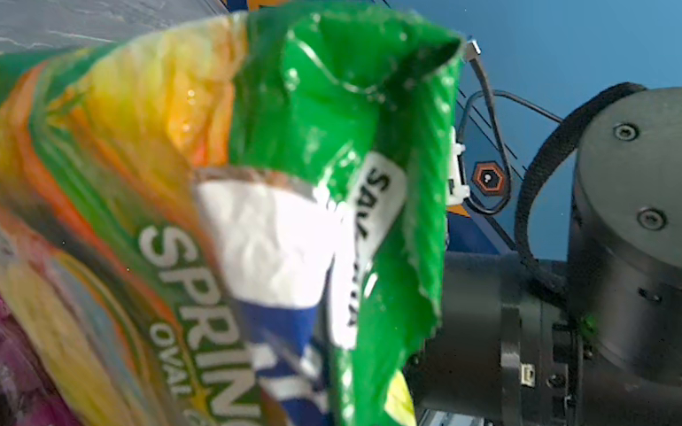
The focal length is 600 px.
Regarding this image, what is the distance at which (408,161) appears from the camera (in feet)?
0.267

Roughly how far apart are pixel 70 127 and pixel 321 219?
40 mm

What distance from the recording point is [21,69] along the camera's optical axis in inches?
3.80

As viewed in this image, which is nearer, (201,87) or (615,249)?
(201,87)

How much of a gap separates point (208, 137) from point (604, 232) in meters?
0.115

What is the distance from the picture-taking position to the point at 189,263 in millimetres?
86

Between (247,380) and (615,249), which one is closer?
(247,380)

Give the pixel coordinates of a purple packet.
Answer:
(4, 356)

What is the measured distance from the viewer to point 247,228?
78 mm

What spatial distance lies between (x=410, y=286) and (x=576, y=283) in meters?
0.114

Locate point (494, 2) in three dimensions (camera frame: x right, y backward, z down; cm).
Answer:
(16.4, -61.1, -21.2)

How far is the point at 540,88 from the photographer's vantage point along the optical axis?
62.9 centimetres

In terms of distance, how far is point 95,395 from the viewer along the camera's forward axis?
0.367 ft

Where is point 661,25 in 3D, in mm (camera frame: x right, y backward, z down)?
(302, -536, -166)

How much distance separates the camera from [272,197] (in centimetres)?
7.6

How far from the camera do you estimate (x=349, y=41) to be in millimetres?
76

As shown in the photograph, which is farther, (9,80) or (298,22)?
(9,80)

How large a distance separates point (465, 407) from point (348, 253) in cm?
16.7
